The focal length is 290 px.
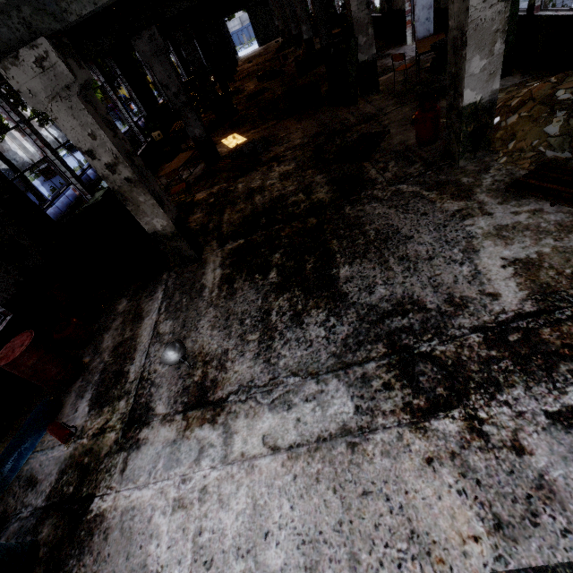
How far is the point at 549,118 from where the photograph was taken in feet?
15.7

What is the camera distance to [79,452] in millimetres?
4004

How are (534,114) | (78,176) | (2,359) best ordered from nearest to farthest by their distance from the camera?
(2,359)
(534,114)
(78,176)

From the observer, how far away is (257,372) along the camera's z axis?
387 centimetres

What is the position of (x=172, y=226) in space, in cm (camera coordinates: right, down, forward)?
(-224, -119, 562)

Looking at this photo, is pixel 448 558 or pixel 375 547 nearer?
pixel 448 558

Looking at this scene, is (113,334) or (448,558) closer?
(448,558)

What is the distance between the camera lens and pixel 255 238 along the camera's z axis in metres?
6.16

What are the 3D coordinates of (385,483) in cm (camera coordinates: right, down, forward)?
(90, 179, 260)

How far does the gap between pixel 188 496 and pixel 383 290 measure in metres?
3.43

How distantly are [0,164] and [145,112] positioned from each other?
26513 millimetres

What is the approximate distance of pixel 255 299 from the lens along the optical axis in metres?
4.86

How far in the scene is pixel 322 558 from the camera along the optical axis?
241 centimetres

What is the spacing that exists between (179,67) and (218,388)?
2649 centimetres

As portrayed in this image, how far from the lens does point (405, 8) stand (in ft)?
38.3

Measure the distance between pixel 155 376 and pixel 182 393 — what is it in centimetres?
70

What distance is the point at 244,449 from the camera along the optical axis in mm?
3236

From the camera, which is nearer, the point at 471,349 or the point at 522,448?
the point at 522,448

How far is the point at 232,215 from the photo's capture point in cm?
730

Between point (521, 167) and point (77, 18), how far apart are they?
22.3ft

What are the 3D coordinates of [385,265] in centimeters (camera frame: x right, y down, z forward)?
(151, -32, 436)

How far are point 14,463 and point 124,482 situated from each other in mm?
1971

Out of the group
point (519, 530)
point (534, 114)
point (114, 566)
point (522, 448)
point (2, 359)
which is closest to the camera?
point (519, 530)
